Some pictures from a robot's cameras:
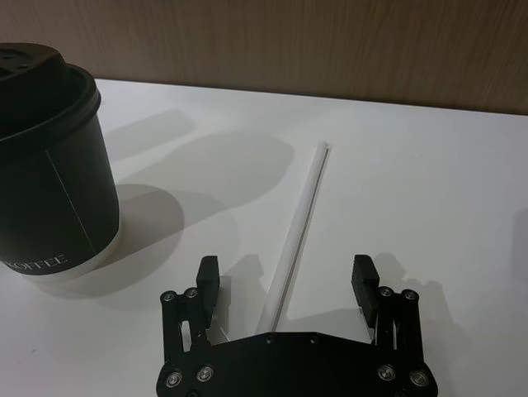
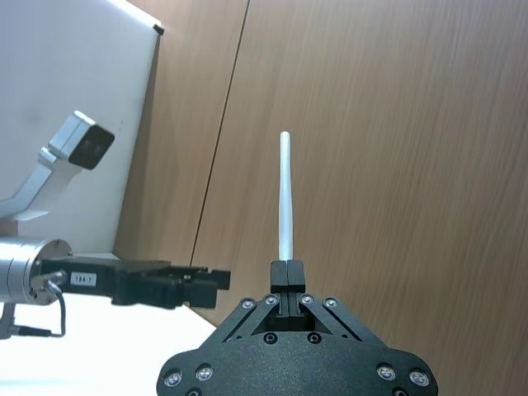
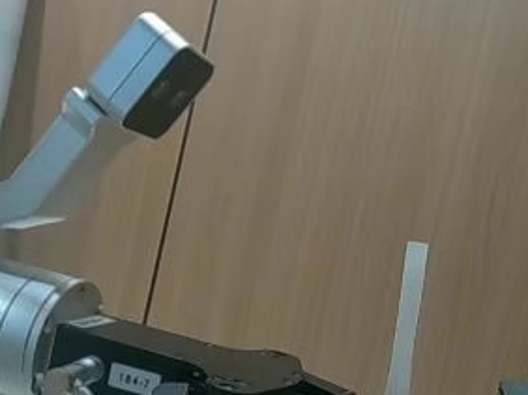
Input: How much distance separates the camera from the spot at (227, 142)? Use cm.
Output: ~68.2 cm
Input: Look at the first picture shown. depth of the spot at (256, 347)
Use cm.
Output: ~11.1 cm
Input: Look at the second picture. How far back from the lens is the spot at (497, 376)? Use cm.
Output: ~36.7 cm
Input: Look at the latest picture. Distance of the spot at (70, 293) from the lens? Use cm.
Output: ~30.5 cm
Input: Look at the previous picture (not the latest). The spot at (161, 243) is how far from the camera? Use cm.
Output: ~81.7 cm
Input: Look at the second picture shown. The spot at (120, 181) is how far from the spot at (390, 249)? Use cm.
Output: ~79.8 cm
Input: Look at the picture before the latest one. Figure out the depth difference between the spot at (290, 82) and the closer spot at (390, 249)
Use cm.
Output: ~14.0 cm
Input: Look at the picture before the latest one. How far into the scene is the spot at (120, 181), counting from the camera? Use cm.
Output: ~96.0 cm
